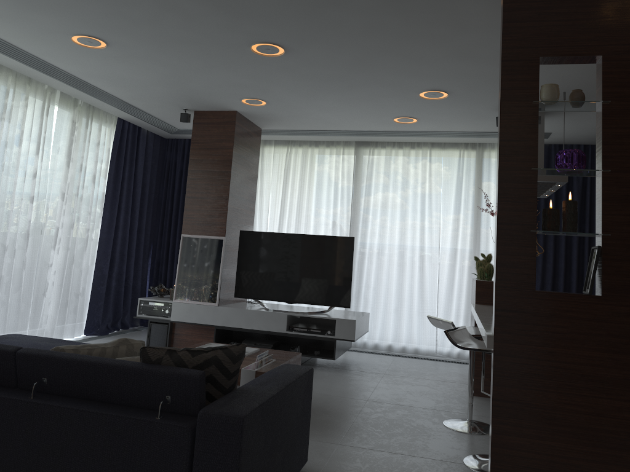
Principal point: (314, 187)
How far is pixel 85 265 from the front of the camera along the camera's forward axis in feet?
20.0

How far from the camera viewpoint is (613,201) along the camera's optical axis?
2.46m

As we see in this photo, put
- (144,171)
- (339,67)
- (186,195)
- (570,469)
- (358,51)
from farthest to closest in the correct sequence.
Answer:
1. (144,171)
2. (186,195)
3. (339,67)
4. (358,51)
5. (570,469)

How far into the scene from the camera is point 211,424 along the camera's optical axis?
6.19 ft

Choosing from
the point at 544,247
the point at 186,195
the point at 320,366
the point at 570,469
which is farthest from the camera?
the point at 544,247

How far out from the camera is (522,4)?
269 cm

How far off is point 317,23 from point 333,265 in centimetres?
270

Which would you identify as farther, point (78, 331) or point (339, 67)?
point (78, 331)

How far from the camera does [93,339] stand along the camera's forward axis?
19.5 feet

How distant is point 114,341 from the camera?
2382 millimetres

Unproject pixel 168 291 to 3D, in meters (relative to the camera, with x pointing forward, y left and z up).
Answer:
(6.03, 1.63, -1.16)

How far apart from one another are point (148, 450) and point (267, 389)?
1.66 feet

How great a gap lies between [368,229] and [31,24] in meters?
4.31

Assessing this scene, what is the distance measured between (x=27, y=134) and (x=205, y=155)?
1704 millimetres

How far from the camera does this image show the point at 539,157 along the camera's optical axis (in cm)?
498

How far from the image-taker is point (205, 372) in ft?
7.03

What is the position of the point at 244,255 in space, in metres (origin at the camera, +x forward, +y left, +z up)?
(5.70, 0.74, -0.72)

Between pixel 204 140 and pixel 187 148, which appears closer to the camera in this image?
pixel 204 140

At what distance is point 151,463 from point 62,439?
0.38 metres

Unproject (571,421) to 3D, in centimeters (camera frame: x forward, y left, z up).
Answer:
(238, -113, -103)

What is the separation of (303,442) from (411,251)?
415 centimetres

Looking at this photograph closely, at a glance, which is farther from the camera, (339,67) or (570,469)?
(339,67)

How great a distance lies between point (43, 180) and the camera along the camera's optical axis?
17.7ft
